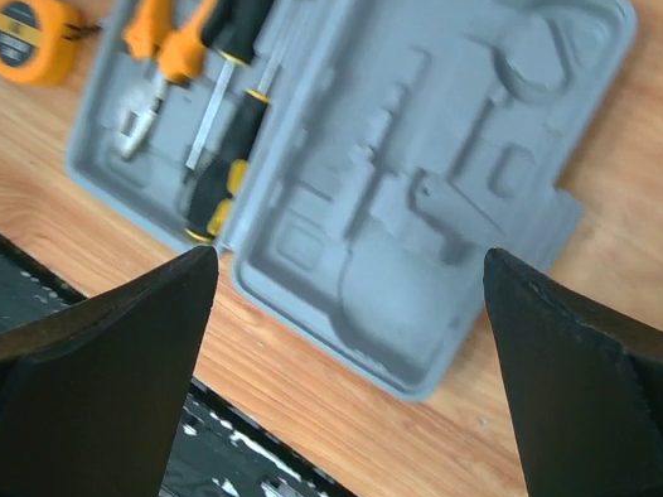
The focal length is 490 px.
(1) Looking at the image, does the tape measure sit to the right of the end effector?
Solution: no
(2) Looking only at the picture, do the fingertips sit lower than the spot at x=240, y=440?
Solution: No.
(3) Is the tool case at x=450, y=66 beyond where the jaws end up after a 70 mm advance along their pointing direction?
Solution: yes
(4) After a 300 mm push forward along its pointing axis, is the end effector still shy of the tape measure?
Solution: no
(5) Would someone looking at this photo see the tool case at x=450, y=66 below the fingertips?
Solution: No.
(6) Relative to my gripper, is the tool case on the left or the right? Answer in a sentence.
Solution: To bring the tool in line with the tool case, nudge it right.
